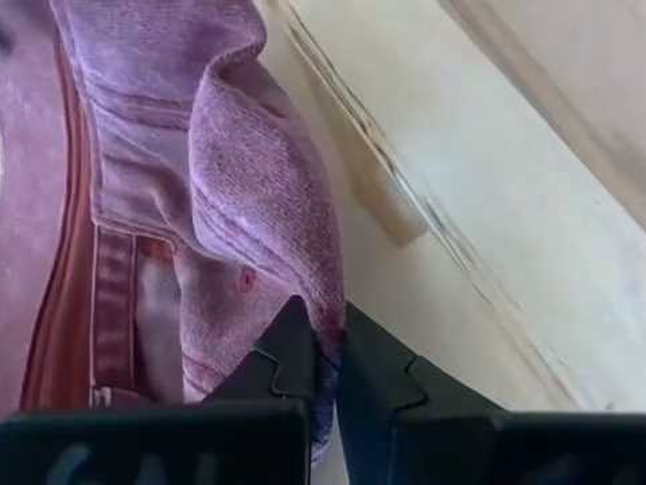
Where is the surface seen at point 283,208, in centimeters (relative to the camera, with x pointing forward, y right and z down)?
(10.9, -1.0, -0.9)

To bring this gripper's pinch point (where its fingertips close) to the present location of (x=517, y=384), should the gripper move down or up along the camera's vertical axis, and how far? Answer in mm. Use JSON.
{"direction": "down", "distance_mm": 21}

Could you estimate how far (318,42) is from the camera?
6.23 inches

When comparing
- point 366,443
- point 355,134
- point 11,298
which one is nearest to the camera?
point 366,443

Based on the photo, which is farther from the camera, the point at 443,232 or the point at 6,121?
the point at 6,121

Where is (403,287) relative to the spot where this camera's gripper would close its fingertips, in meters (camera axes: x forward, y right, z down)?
(0.032, 0.023, -0.006)

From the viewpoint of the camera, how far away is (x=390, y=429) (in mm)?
59

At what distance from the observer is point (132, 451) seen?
34mm

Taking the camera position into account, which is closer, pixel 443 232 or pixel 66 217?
pixel 443 232

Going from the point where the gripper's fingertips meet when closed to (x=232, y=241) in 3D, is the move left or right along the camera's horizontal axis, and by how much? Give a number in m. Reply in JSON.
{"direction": "left", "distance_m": 0.028}

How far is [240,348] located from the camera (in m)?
0.138

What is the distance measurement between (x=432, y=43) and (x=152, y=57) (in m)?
0.096

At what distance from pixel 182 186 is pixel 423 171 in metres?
0.085

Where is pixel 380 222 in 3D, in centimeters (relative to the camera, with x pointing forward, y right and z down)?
(14.6, 1.9, -0.6)

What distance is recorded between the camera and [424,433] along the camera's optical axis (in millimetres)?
49

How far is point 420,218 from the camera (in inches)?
5.55

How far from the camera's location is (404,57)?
146 mm

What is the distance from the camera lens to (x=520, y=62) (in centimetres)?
13.4

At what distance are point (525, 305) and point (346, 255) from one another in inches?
2.20

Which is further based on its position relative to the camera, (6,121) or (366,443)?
(6,121)

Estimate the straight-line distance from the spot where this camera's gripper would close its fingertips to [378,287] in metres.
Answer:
0.038

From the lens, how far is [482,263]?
0.438 ft

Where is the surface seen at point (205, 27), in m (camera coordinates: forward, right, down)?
(0.142, -0.039, -0.071)

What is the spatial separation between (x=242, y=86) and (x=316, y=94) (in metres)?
0.038

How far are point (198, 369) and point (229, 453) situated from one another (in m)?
0.116

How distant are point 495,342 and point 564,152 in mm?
58

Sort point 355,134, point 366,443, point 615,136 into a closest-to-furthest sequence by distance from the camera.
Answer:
point 366,443 < point 615,136 < point 355,134
